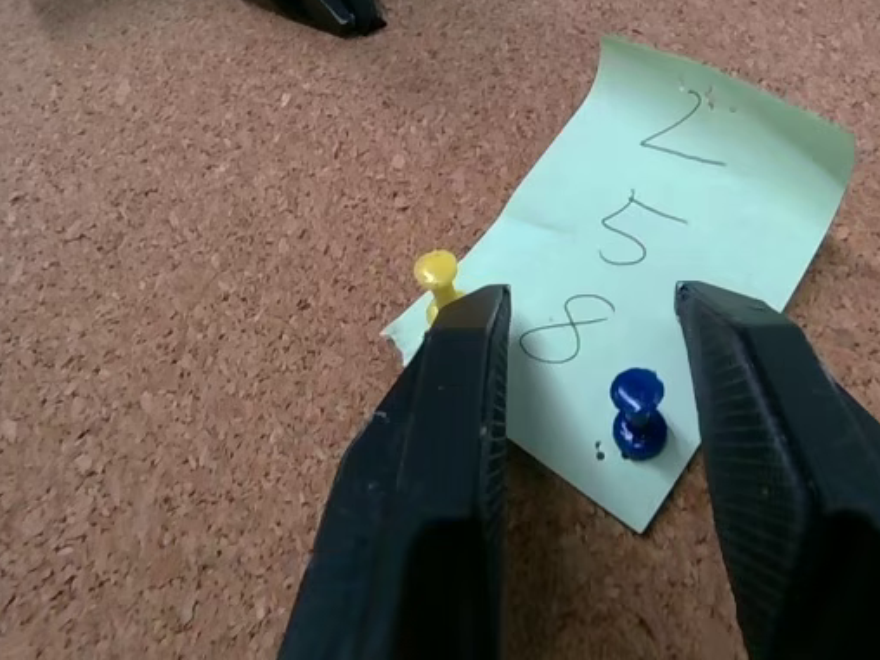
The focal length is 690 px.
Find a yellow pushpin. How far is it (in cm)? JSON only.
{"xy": [435, 276], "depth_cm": 10.0}
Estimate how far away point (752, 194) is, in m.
0.125
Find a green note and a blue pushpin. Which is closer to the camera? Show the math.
Green note: at (674, 219), depth ≈ 12.3 cm
Blue pushpin: at (638, 409), depth ≈ 8.8 cm
Comparison: 8.8 < 12.3
Answer: blue pushpin
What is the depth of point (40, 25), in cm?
17.9
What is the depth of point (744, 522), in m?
0.074
